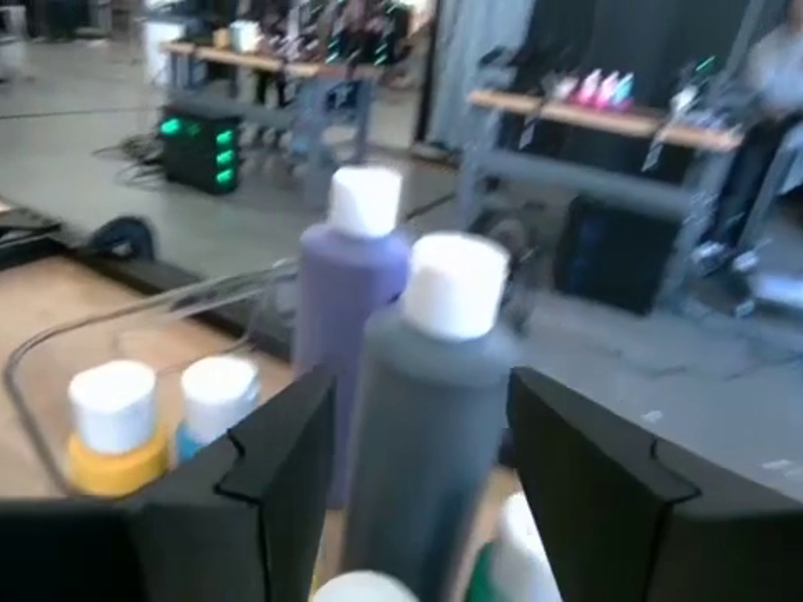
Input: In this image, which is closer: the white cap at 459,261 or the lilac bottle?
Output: The white cap.
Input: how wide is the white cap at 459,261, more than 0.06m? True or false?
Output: False.
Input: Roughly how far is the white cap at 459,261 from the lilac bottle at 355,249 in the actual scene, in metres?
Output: ~0.073m.
